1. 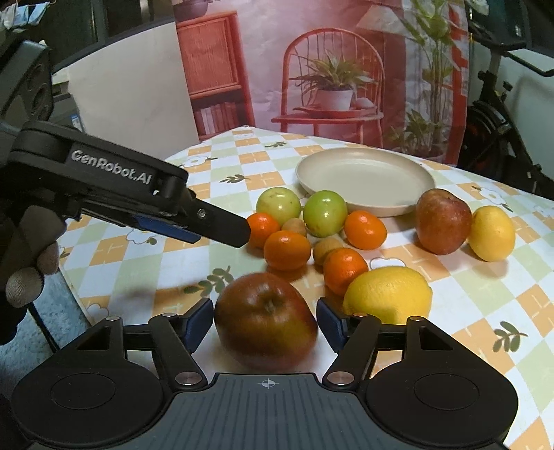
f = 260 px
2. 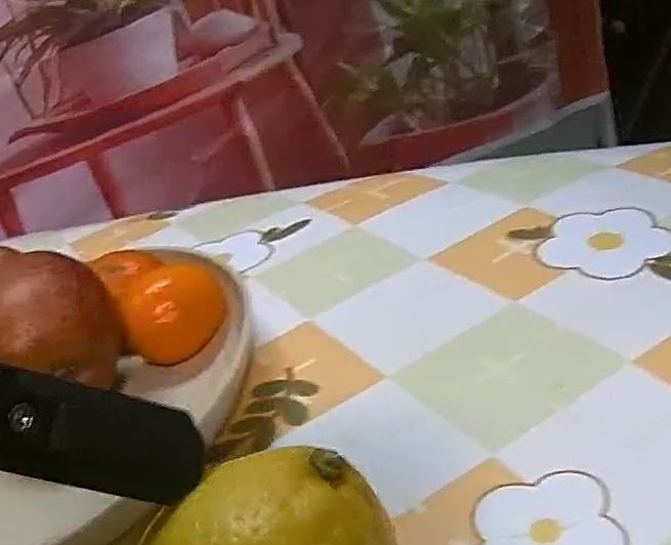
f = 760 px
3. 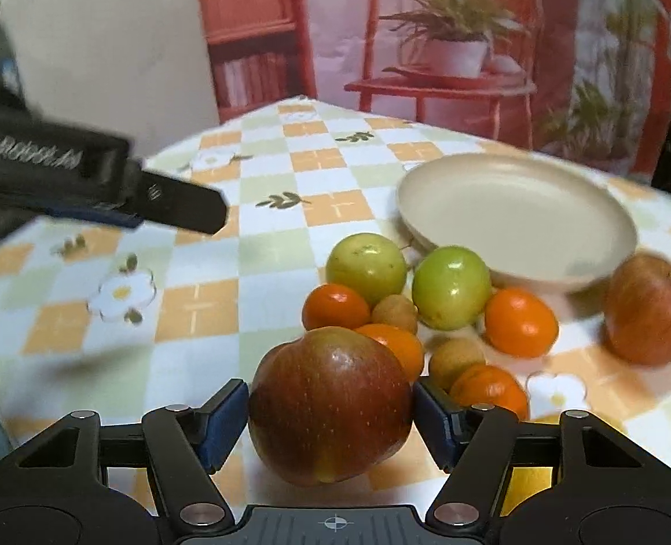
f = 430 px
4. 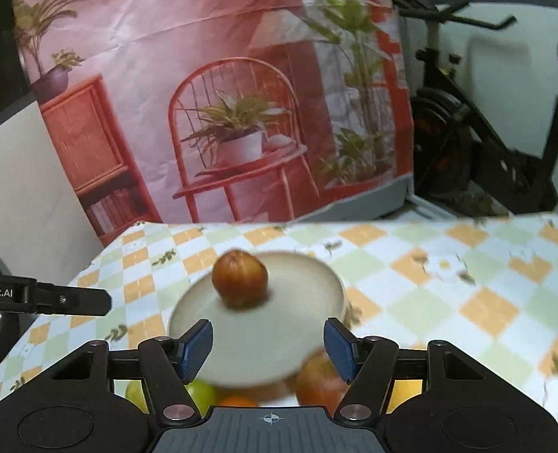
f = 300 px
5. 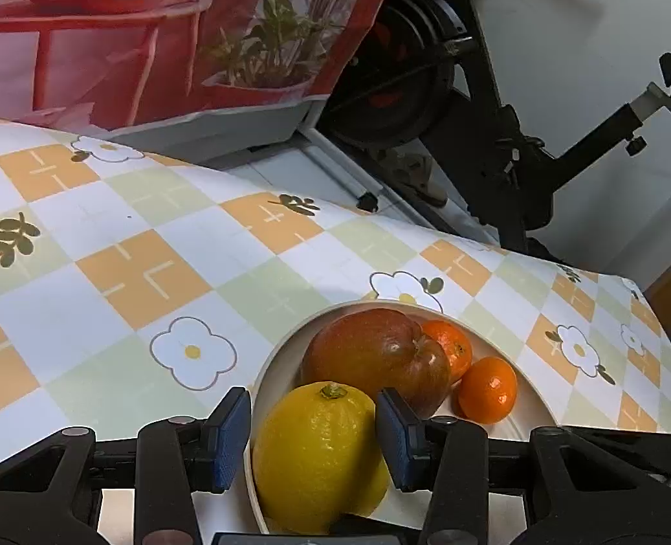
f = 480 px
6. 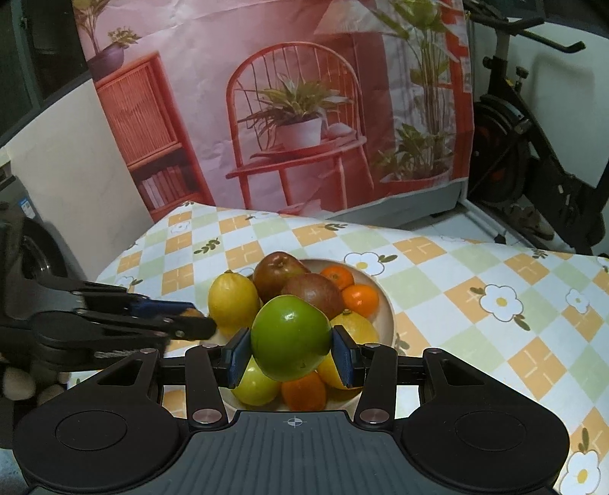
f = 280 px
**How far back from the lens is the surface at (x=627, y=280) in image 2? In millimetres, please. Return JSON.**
{"result_mm": 264}

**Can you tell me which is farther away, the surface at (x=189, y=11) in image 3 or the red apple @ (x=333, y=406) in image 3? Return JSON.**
{"result": "surface at (x=189, y=11) in image 3"}

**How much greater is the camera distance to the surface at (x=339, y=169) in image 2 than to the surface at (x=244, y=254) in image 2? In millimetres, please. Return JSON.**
{"result_mm": 694}

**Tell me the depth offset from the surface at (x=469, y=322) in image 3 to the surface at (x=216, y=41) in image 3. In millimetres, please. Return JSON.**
{"result_mm": 544}

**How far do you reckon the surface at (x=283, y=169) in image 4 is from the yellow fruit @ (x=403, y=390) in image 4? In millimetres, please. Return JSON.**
{"result_mm": 907}

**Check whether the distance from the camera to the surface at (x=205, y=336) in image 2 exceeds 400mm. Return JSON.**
{"result": false}

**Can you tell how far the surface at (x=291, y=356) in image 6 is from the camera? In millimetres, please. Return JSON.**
{"result_mm": 124}

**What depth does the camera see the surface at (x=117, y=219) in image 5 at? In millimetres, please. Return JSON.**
{"result_mm": 270}

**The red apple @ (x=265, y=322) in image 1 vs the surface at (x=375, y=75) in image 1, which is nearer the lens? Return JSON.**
{"result": "red apple @ (x=265, y=322) in image 1"}

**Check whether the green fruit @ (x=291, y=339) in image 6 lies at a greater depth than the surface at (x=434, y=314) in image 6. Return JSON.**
{"result": false}

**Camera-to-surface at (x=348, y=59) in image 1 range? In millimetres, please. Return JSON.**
{"result_mm": 754}

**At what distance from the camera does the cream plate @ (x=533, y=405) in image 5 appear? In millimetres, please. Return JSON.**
{"result_mm": 281}

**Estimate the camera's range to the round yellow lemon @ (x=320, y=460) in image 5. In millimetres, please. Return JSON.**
{"result_mm": 157}

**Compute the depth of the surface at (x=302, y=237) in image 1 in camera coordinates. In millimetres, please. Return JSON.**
{"result_mm": 237}

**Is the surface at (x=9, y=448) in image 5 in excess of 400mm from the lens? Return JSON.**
{"result": false}

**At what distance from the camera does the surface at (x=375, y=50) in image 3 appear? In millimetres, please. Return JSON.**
{"result_mm": 838}

